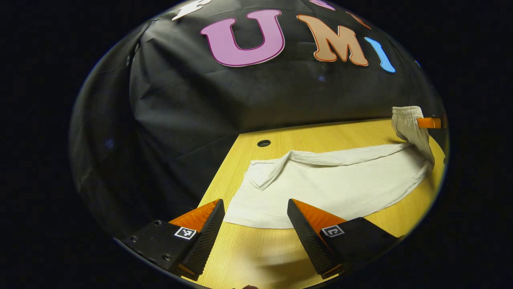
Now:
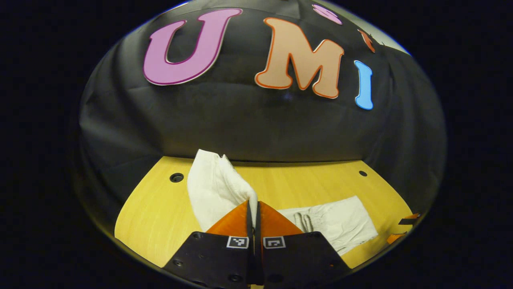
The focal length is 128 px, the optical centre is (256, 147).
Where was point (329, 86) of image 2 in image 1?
[359, 57]
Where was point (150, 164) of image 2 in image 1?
[230, 142]
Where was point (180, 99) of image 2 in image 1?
[261, 75]
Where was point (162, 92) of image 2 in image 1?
[243, 72]
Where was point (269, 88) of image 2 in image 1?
[325, 62]
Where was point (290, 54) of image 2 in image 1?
[326, 38]
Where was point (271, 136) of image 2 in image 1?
[335, 98]
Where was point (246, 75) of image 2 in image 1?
[305, 54]
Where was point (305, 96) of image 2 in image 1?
[347, 65]
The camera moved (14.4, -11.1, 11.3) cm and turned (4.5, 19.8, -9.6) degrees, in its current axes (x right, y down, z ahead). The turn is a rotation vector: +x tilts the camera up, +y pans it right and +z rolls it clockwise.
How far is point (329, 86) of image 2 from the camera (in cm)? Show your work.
Same point in image 1: (359, 57)
Lens distortion: too large to triangulate
Depth by eye ≈ 33.6 cm
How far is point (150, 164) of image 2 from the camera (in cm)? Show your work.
Same point in image 1: (230, 142)
Lens distortion: too large to triangulate
Depth by eye ≈ 42.2 cm
